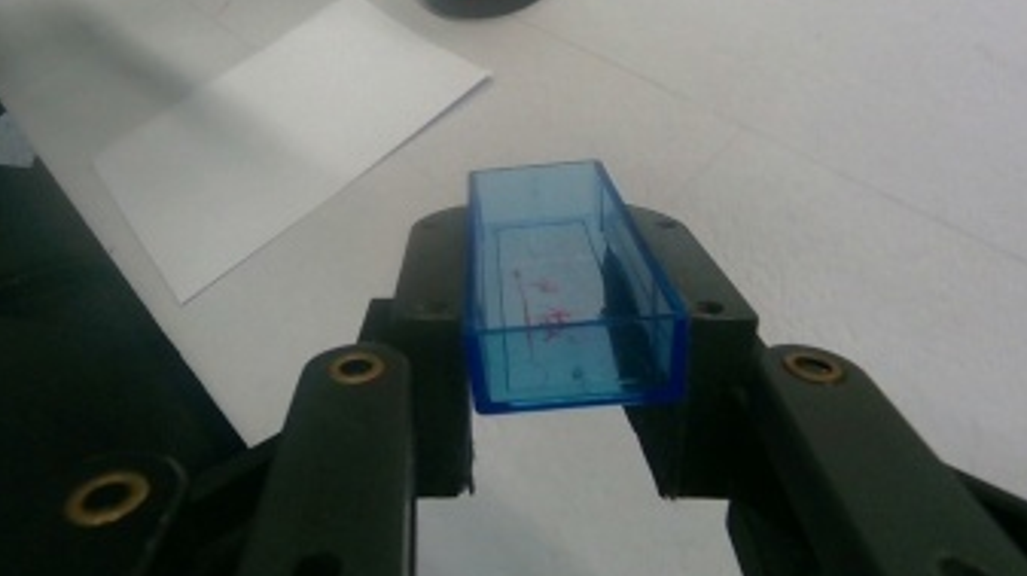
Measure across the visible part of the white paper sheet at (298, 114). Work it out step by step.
True size ≈ 14.7 cm
Opposite edges: (137, 231), (409, 35)
Size in pixels = sqrt((409 - 137)^2 + (231 - 35)^2) = 335 px
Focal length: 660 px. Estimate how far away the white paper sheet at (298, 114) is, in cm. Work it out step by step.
Depth = focal length * true size / size in pixels = 660 * 14.7 / 335 = 29.0 cm
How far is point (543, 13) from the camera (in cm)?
30.6
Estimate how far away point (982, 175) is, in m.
0.217
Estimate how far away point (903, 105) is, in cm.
24.0
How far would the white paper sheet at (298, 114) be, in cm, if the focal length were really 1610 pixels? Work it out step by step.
Depth = focal length * true size / size in pixels = 1610 * 14.7 / 335 = 70.6 cm
